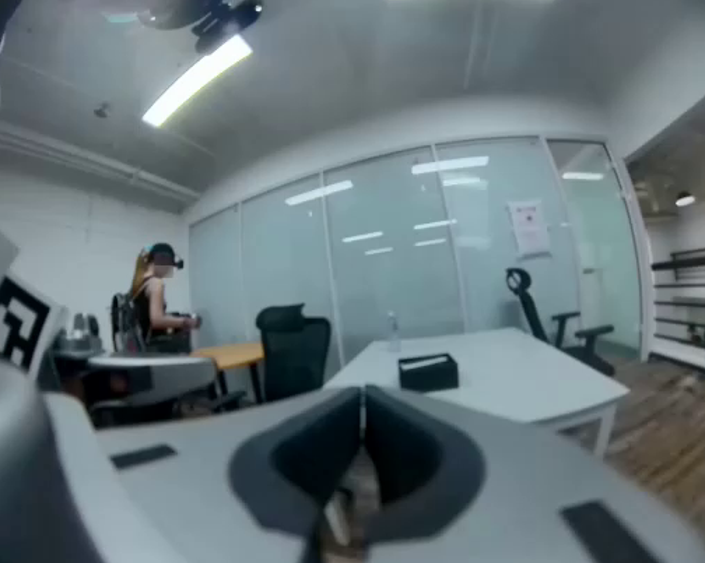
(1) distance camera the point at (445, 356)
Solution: Its depth is about 0.70 metres.
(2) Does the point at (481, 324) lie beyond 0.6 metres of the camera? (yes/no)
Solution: yes
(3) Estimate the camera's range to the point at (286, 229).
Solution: 2.10 metres.
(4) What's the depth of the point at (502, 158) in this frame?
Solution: 1.47 metres from the camera.
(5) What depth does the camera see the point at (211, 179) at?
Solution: About 2.62 metres.
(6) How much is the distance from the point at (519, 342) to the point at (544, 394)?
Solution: About 0.56 metres apart.
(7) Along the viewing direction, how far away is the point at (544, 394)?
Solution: Roughly 0.41 metres from the viewpoint.
